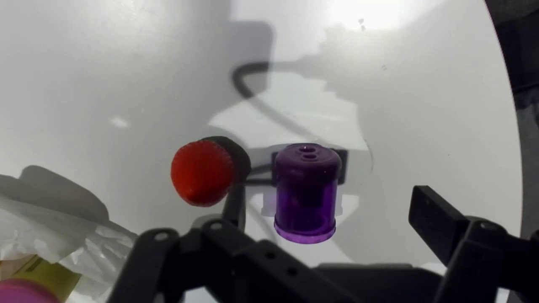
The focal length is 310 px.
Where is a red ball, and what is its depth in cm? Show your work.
Location: (203, 164)
Edge pixels: (202, 140), (202, 206)
Apparent span = 206 − 140 = 66 px
Actual span ≈ 4.4 cm
Distance from the camera = focal length × actual span / apparent span = 310 × 4.4 / 66 = 20.7 cm
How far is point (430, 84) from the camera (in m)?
0.221
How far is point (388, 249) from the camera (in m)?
0.272
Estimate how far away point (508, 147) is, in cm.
24.2
